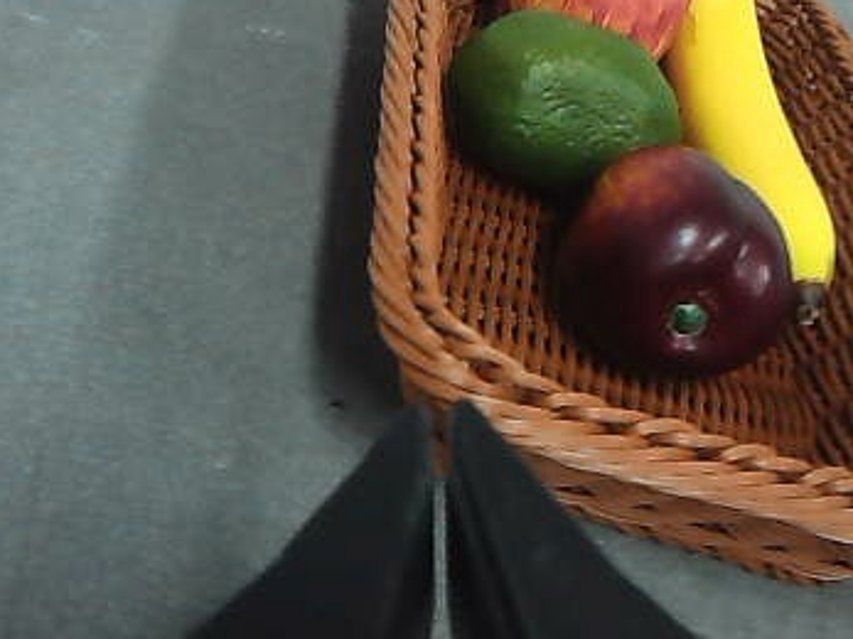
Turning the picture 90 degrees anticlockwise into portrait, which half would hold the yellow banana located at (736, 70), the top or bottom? top
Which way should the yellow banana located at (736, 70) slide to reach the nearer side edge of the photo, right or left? right
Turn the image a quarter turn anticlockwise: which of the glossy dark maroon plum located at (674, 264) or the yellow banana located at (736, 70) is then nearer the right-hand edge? the glossy dark maroon plum
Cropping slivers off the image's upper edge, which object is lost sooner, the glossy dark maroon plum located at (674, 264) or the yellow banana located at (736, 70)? the yellow banana
